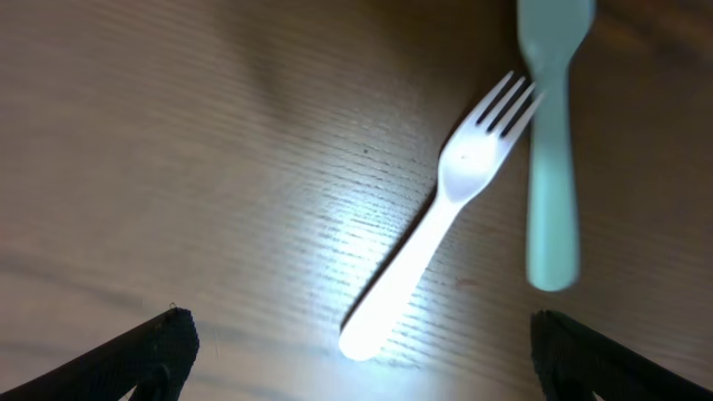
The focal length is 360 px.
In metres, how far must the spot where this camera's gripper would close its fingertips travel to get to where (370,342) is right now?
0.114

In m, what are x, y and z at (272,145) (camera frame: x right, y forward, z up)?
(-0.040, 0.166, 0.026)

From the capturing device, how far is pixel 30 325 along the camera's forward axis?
0.213m

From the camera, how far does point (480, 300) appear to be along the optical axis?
0.613 ft

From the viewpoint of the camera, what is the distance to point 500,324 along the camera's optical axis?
0.191 m

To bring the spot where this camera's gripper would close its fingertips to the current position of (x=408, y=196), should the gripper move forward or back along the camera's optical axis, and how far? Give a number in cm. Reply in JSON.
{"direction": "forward", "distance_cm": 7.5}

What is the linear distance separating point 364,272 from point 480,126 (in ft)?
0.294

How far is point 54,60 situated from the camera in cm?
15.9

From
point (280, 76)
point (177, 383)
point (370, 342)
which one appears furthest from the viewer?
point (370, 342)

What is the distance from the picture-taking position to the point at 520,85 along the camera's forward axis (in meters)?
0.150

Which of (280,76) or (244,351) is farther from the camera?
(244,351)

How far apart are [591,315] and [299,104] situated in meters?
0.180

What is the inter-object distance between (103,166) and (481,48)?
0.600ft

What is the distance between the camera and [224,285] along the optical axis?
19.4 cm

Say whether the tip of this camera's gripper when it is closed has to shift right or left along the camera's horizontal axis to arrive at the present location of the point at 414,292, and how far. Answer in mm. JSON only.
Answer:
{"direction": "right", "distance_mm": 30}

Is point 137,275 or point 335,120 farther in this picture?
point 137,275

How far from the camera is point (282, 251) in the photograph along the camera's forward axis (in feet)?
0.605

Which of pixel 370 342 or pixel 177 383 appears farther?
pixel 370 342

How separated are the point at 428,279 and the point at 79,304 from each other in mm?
198

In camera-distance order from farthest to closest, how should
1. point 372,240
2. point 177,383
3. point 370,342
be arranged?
1. point 370,342
2. point 372,240
3. point 177,383

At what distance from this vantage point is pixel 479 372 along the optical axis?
0.203 metres

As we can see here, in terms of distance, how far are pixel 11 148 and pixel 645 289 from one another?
0.320m

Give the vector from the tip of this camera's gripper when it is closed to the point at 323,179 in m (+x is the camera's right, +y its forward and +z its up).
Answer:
(-0.016, 0.074, 0.044)

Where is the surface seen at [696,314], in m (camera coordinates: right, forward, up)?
(0.171, 0.181, -0.057)

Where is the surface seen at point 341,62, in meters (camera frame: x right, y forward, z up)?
(-0.007, 0.152, 0.058)

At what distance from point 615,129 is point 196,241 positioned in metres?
0.203

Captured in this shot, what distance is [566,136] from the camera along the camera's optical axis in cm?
15.5
